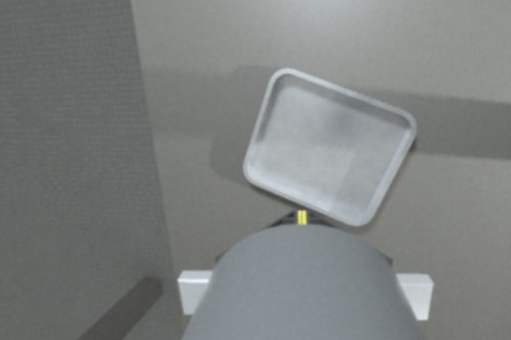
Prompt: Give the along-axis distance from the fingertip plane to the tray at <326, 146>.
Response: 0.189m.

Prompt: Side offset from my fingertips to the tray at <326, 146>?
Response: Right: 0.031m.

Prompt: Figure out the distance from the fingertips to point <464, 67>.
Response: 0.259m.

Prompt: Do we move right or left to line up with point <261, 59>?
Response: Left.

Prompt: Quick one: in the hand's frame, is point <261, 59> up or down from the tool line, and how far?
Response: Up: 0.101m.

